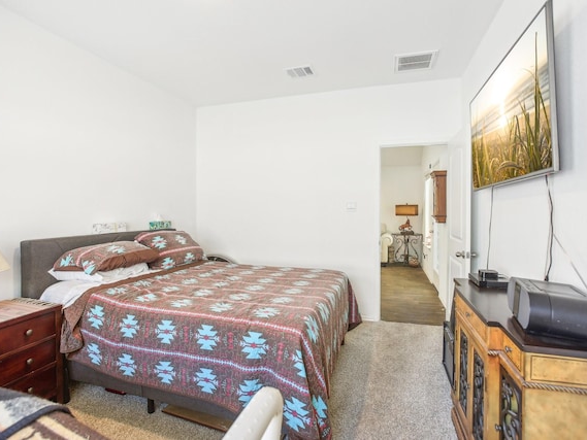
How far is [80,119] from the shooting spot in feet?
8.70

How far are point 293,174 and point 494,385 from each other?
299cm

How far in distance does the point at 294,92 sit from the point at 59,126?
2.44 metres

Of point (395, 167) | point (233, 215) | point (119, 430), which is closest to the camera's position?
point (119, 430)

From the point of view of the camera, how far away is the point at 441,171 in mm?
4243

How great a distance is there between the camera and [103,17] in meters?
2.25

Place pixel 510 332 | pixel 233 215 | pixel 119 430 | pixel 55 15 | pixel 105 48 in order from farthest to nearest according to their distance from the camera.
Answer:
pixel 233 215 → pixel 105 48 → pixel 55 15 → pixel 119 430 → pixel 510 332

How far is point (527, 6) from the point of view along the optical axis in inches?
66.9

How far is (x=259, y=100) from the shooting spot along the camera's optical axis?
3.86 m

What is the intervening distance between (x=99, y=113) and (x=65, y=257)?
144cm

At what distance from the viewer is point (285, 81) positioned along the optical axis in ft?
10.9

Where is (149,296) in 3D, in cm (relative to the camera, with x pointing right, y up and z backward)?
(-99, -52, -199)

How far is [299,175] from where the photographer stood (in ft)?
12.2

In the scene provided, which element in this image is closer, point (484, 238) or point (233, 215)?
point (484, 238)

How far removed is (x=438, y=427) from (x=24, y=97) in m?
3.71

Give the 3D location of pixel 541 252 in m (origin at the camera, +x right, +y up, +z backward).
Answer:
(1.33, -0.18, -1.50)

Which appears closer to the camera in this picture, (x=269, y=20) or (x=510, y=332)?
(x=510, y=332)

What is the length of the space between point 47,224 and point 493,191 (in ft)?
11.8

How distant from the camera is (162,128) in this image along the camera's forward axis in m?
3.58

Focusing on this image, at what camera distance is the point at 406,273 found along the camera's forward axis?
6017 millimetres

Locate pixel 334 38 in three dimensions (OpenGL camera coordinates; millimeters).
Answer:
(366, 1594, -2506)

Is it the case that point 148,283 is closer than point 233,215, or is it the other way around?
point 148,283

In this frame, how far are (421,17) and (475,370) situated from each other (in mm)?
2468
